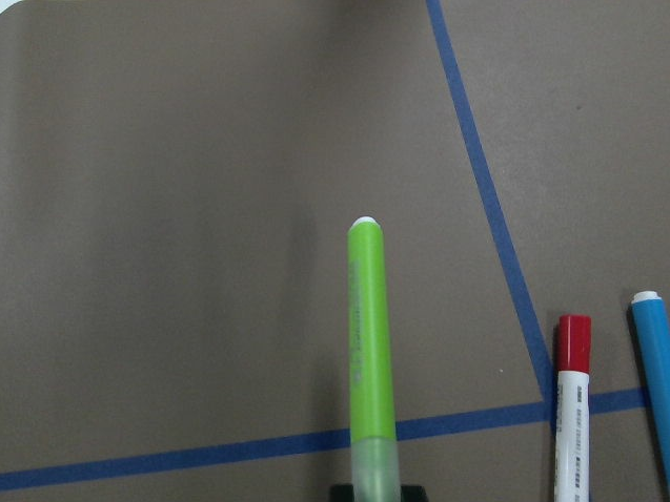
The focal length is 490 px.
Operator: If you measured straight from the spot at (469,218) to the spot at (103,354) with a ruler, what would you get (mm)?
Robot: 246 mm
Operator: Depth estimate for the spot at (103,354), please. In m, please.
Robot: 0.31 m
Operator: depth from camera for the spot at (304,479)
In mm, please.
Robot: 263 mm
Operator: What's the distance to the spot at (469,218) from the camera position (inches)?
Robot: 12 in
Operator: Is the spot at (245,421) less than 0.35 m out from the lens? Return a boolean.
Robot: true
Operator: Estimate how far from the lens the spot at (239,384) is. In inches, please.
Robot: 11 in
